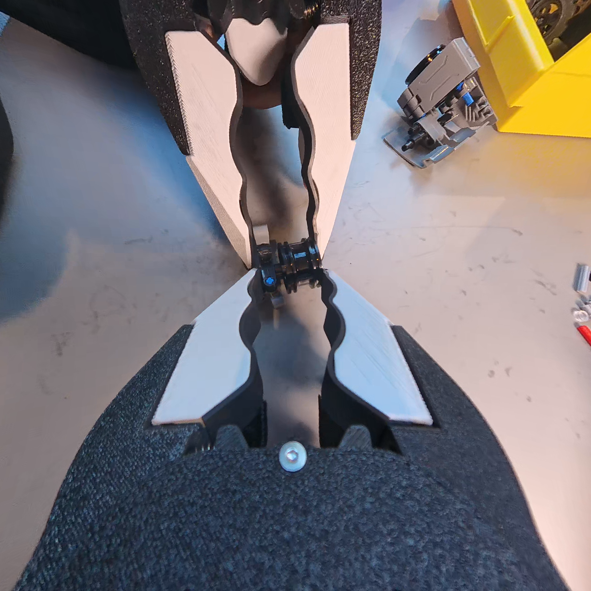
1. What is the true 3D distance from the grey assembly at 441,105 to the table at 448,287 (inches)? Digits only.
6.1
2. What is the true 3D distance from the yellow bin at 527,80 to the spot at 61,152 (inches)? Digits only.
12.9
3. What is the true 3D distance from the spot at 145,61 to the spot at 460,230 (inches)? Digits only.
8.2
